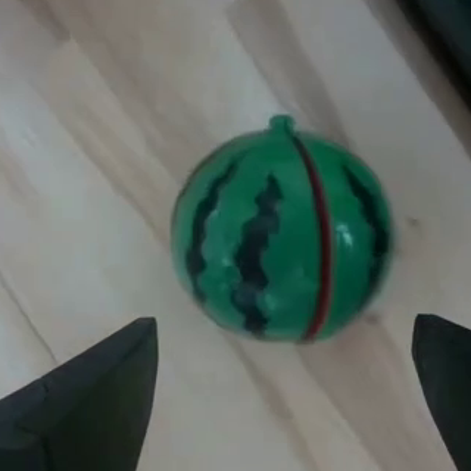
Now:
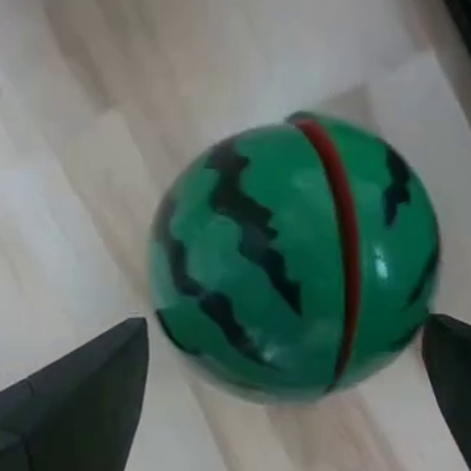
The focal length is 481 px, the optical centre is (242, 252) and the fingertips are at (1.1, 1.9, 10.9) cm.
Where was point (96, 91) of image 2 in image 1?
[54, 26]
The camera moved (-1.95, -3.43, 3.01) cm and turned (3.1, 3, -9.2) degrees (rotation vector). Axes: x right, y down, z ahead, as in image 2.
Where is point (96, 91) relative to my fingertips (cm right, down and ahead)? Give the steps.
Match in image 1: (54, 26)
Lens distortion: small
With the camera's turn undone = (54, 26) rotated by (-3.1, -3, 9.2) degrees = (66, 24)
Disparity in y = 24 - 91 = -67 px
Pixels from centre = 24 - 252 = -228 px
Depth = (focal length · move down - pixels from centre · move ahead) / disparity = (481 · (-3.43) - (-228) · 3.01) / (-67) = (-1649.83 - (-686.28)) / (-67) = -963.55 / (-67) = 14.4 cm
Right of the camera = (x - centre x) · depth / focal length = (96 - 242) · 14.4 / 481 = -4.4 cm
Down from the camera = (y - centre y) · depth / focal length = (91 - 252) · 14.4 / 481 = -4.8 cm
From the fingertips = (right, down, depth) - fingertips = (-4.4, -4.8, 14.4) - (1.1, 1.9, 10.9) = (-5.5, -6.7, 3.5) cm
Between the fingers? no
